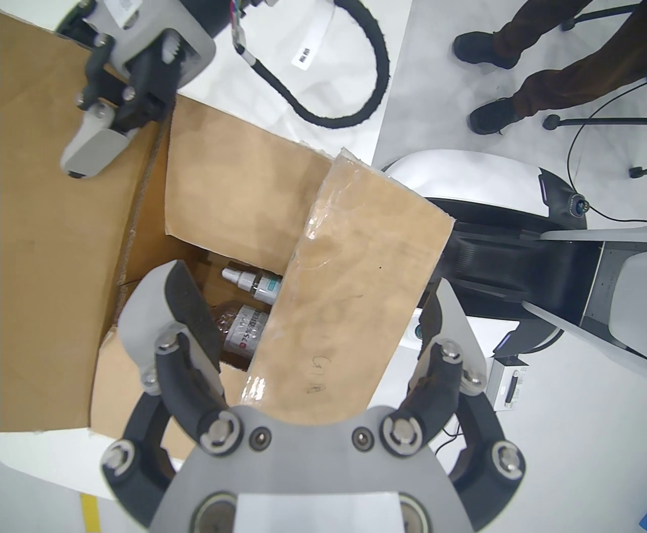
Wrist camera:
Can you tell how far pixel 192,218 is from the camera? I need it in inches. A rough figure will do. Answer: 9 in
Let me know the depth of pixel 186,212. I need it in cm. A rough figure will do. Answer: 22 cm
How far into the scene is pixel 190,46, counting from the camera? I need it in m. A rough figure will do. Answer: 0.13 m
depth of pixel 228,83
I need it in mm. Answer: 310 mm
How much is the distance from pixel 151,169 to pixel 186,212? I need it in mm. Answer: 43 mm
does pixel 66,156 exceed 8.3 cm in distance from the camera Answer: yes
